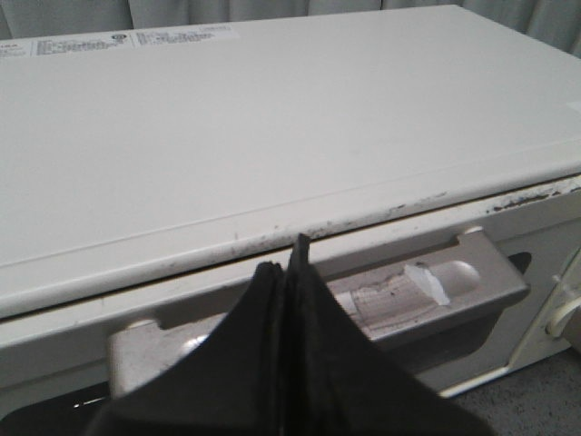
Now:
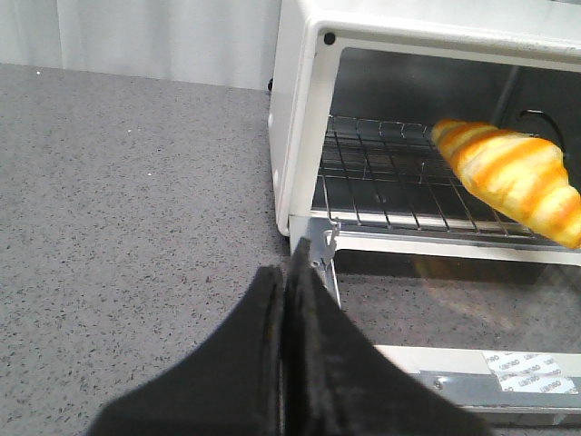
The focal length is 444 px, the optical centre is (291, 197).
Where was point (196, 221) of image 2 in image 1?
out of view
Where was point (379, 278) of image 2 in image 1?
out of view
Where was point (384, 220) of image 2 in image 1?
out of view
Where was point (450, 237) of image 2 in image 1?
out of view
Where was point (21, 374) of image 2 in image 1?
out of view
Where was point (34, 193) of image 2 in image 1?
out of view
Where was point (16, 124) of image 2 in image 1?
out of view
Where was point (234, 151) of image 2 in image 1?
out of view
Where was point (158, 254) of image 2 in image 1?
out of view
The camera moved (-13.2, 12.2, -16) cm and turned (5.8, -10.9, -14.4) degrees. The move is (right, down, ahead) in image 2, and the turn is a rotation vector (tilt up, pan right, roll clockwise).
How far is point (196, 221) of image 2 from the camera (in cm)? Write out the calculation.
Match in image 1: out of view, so can't triangulate
Estimated depth: about 42.1 cm
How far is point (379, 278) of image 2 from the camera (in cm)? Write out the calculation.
Match in image 1: out of view, so can't triangulate
Estimated depth: about 38.6 cm
